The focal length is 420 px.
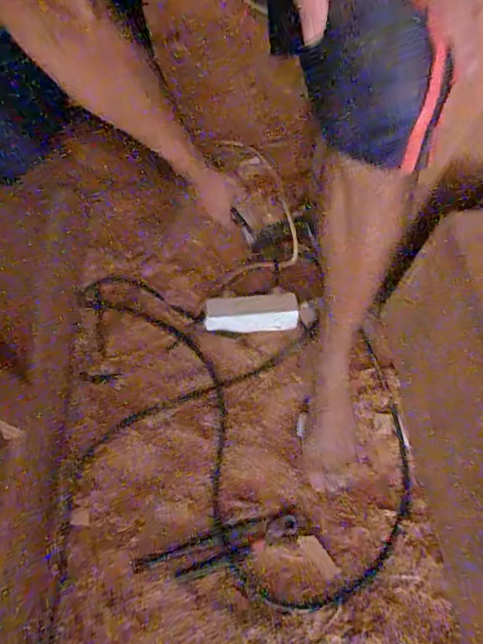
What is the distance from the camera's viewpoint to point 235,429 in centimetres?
66.7

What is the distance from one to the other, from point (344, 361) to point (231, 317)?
205 mm

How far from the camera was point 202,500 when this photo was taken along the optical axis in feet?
2.040

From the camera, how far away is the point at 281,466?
639mm

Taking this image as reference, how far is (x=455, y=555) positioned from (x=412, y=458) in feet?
0.427

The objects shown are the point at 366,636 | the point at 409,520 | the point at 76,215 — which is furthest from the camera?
the point at 76,215

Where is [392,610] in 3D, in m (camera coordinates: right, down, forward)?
(0.197, 0.375, 0.552)

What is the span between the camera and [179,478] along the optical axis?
64.0 centimetres

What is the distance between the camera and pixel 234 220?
750 mm

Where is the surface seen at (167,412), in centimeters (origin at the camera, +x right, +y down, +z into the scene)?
(-11.9, 14.5, 68.0)

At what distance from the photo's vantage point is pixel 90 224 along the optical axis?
2.319 feet

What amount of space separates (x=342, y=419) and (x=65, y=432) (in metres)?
0.417

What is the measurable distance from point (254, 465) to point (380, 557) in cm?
21.1

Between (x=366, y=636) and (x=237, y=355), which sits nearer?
(x=366, y=636)

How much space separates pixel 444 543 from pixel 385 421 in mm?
175

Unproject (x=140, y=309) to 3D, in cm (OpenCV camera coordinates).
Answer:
(-17.5, -2.2, 73.1)

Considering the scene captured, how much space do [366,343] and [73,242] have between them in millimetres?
500

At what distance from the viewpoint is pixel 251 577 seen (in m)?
0.561

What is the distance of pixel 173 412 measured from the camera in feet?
2.229

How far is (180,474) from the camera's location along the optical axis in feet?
2.113

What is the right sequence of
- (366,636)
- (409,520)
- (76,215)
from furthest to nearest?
1. (76,215)
2. (409,520)
3. (366,636)

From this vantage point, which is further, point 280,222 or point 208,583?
point 280,222
